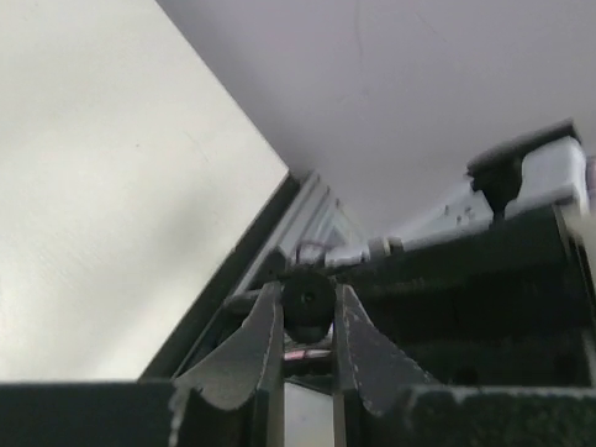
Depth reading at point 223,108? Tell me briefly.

Depth: 30.1 inches.

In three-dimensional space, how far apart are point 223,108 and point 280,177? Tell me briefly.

Around 5.6 inches.

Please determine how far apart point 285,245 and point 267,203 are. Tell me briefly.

About 2.8 inches.

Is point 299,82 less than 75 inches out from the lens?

Yes

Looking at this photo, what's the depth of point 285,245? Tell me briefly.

Roughly 29.6 inches from the viewpoint.

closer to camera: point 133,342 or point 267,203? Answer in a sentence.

Point 133,342 is closer.

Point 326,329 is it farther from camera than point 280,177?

No

